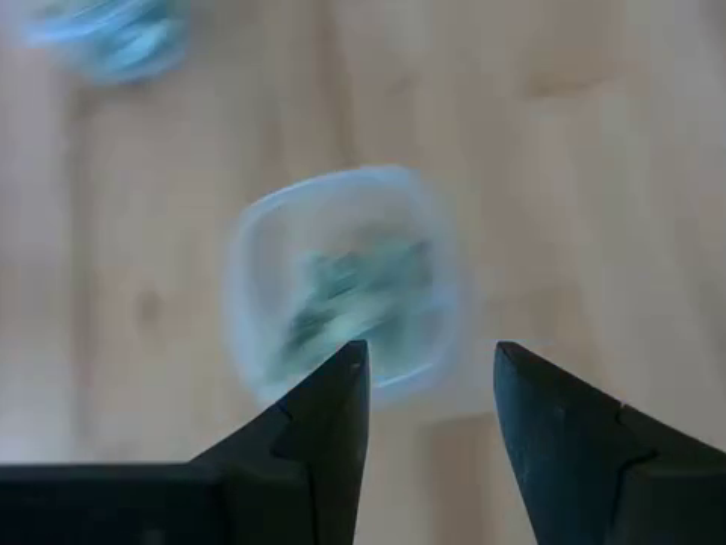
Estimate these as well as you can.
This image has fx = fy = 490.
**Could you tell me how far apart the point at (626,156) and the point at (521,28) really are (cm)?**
8.9 cm.

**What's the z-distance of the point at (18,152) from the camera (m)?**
0.323 m.

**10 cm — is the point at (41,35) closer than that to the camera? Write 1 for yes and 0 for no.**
0

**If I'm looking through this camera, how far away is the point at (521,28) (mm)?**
250 mm.

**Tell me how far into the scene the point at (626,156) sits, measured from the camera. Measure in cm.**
21.9 cm.

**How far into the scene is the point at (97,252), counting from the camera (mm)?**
286 mm.

